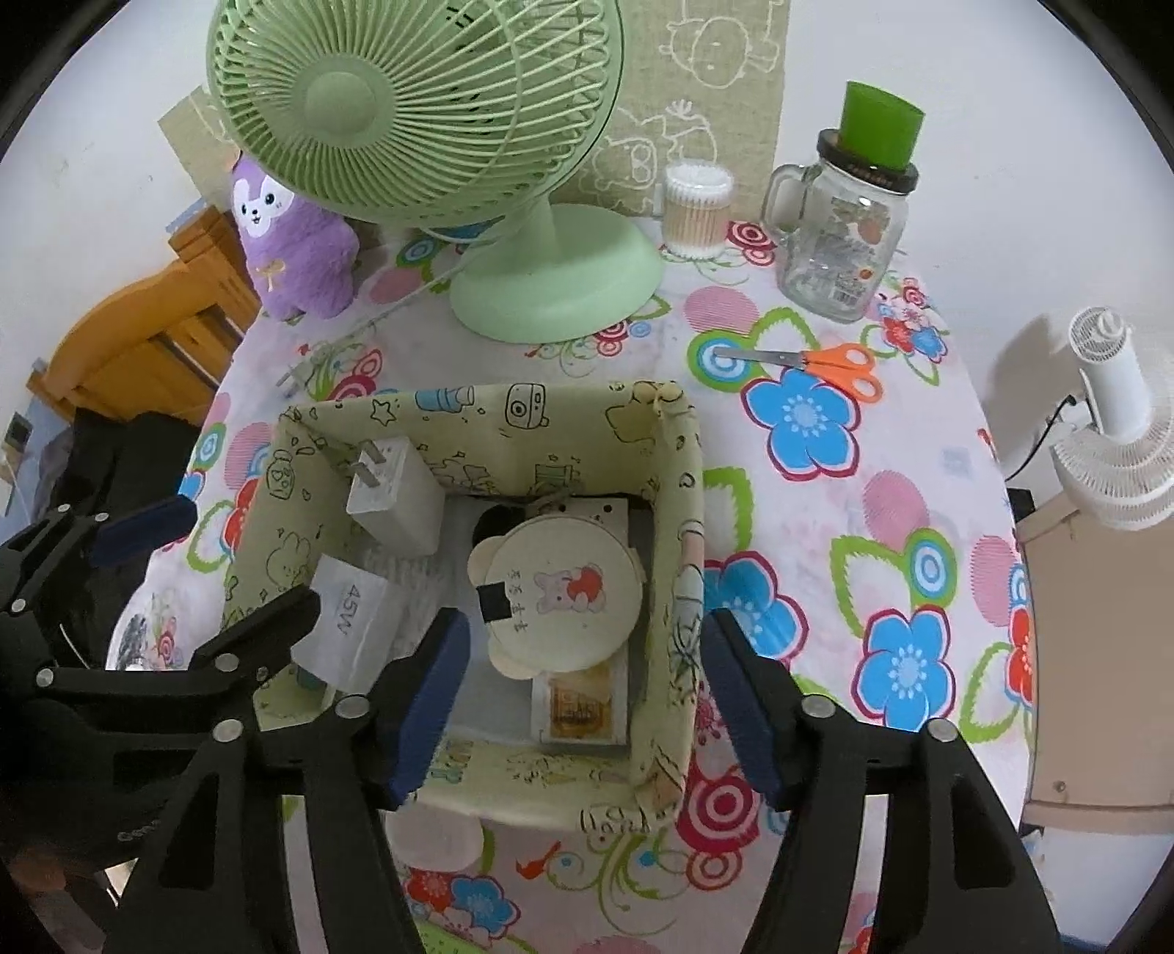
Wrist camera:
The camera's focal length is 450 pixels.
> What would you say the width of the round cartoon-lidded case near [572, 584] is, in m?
about 0.062 metres
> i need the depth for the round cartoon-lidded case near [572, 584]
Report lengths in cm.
about 20.0 centimetres
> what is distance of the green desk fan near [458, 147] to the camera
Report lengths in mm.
about 139 millimetres
